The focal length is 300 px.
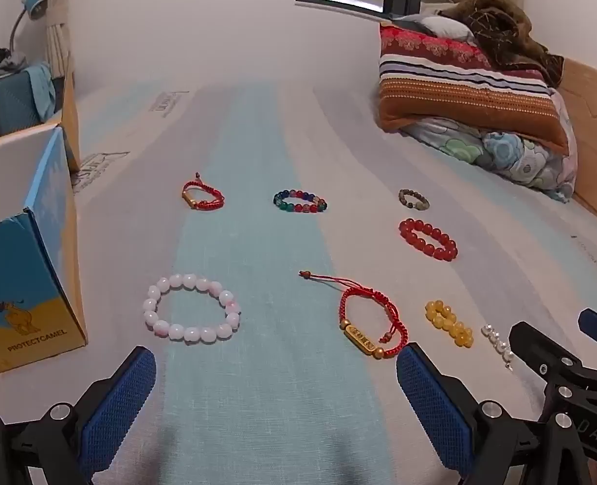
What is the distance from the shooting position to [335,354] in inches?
8.21

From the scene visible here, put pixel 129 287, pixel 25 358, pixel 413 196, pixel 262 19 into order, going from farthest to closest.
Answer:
pixel 262 19 → pixel 413 196 → pixel 129 287 → pixel 25 358

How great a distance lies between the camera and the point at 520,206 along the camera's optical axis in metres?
0.580

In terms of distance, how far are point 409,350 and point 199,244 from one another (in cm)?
23.8

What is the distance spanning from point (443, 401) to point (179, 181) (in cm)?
42.5

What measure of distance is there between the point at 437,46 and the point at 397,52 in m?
0.152

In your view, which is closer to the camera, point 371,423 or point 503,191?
point 371,423

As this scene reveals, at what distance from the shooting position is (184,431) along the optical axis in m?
0.144

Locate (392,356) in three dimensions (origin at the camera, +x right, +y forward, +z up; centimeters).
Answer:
(7.4, 21.2, -8.7)

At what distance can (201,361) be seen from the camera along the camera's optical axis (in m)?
0.187

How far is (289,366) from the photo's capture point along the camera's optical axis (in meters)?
0.197

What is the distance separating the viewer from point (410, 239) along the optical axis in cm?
35.0

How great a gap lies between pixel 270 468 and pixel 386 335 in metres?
0.135

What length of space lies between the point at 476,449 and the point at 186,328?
0.660ft

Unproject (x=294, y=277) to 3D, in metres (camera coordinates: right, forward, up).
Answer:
(-0.004, 0.269, -0.032)

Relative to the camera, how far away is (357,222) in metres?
0.369

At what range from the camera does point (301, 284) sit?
0.263 meters

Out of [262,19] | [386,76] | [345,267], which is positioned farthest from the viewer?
[262,19]

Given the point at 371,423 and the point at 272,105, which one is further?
the point at 272,105

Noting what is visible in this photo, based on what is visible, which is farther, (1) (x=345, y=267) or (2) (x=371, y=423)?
(1) (x=345, y=267)

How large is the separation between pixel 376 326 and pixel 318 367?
0.065 m

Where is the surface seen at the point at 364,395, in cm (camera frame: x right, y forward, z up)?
(4.7, 18.3, -10.4)

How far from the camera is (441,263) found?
32.5 cm
